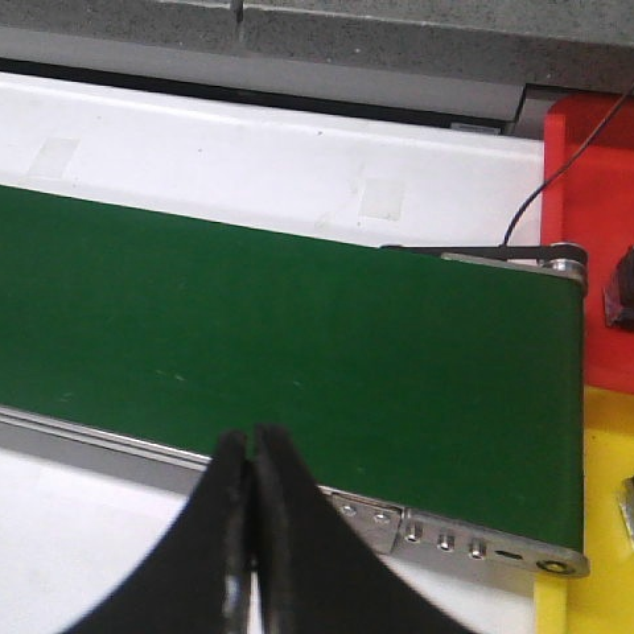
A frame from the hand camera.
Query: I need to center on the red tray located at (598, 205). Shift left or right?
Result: right
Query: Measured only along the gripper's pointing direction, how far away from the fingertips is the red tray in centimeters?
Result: 37.1 cm
